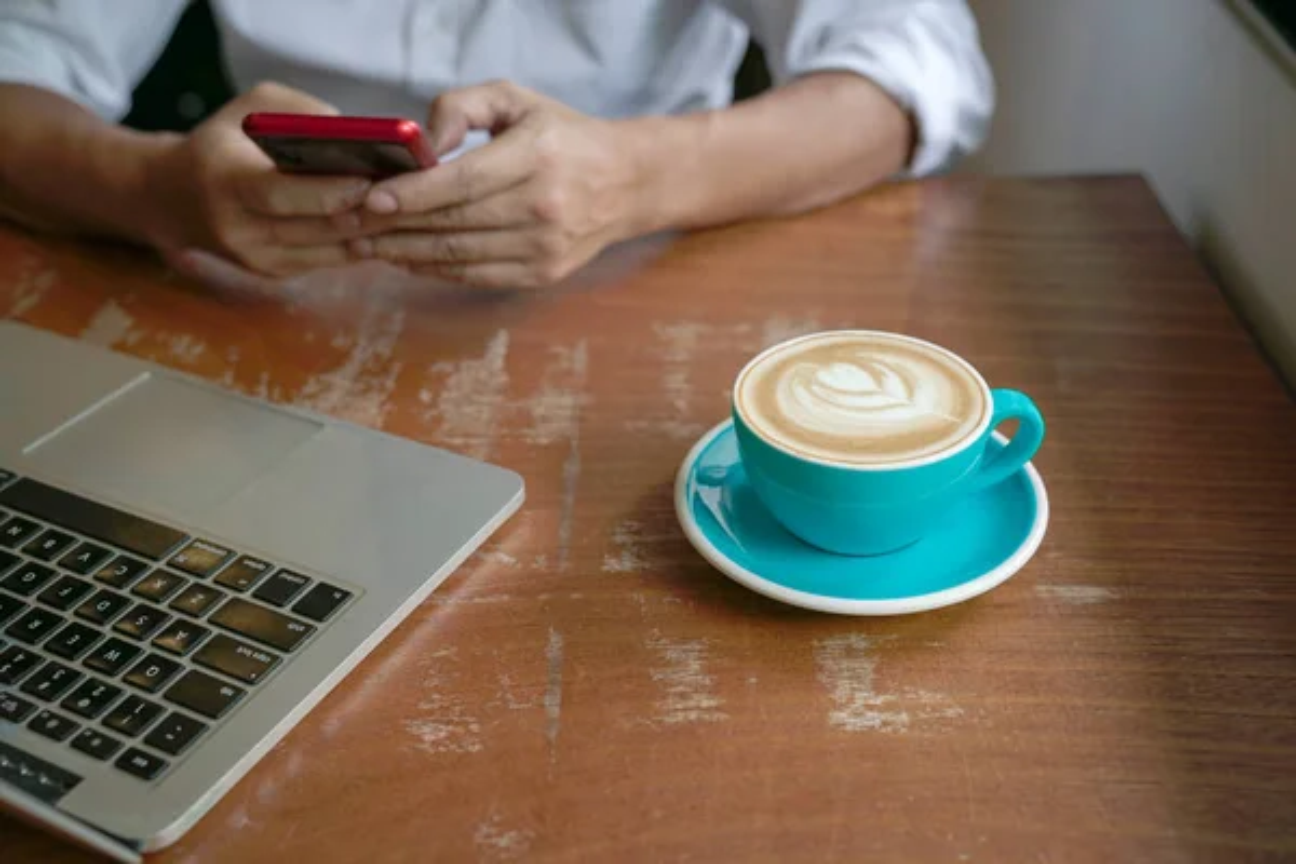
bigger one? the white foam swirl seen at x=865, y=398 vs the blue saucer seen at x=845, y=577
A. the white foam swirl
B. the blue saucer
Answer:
B. the blue saucer
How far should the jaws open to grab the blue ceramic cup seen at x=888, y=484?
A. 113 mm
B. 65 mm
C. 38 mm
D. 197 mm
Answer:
A. 113 mm
